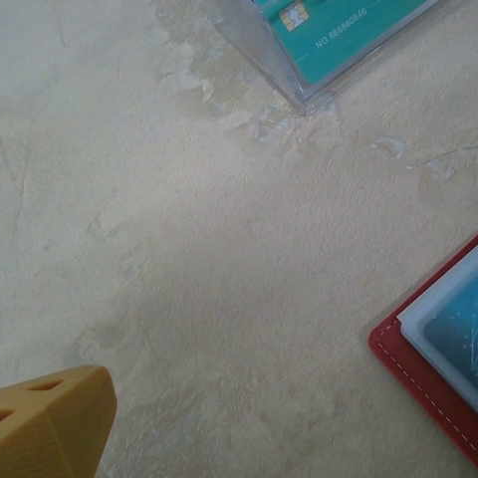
Prompt: If a hand at the photo's centre reaches for the teal card at column 324, row 35, does it go left or right?
Response: right

Prompt: Which vertical rule-of-thirds line is the teal card at column 324, row 35 farther from: right or left?
Response: left

